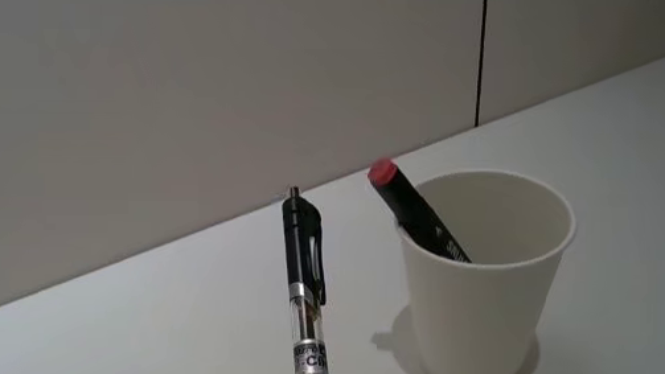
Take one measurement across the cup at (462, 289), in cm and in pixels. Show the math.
Real span ≈ 12.5 cm
Edges: (430, 373), (508, 172)
Span in pixels = √((508 - 430)² + (373 - 172)²) = 216 px
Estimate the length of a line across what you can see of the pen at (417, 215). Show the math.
Real span ≈ 1.6 cm
Edges: (404, 227), (429, 206)
Span in pixels = √((429 - 404)² + (227 - 206)²) = 33 px
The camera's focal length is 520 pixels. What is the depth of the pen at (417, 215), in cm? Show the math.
Depth = focal length · real span / span in pixels = 520 · 1.6 / 33 = 25.2 cm
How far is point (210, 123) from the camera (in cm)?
44.5
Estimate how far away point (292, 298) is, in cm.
18.6
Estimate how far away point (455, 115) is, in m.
0.561
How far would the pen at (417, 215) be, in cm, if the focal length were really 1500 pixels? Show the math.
Depth = focal length · real span / span in pixels = 1500 · 1.6 / 33 = 72.7 cm
